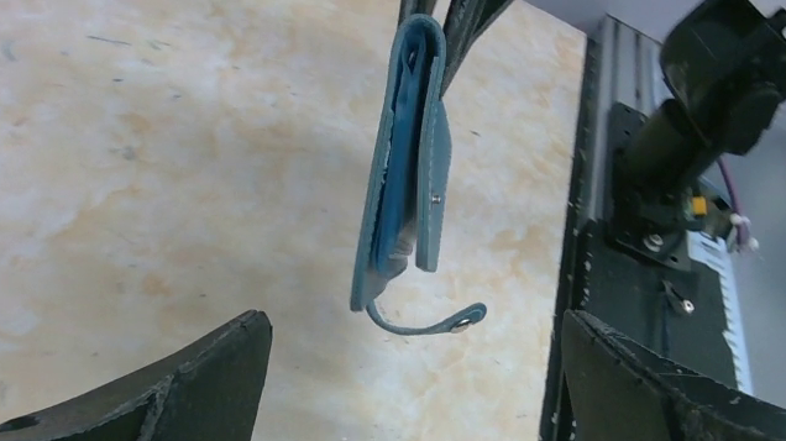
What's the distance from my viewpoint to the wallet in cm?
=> about 15.3 cm
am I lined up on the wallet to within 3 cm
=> yes
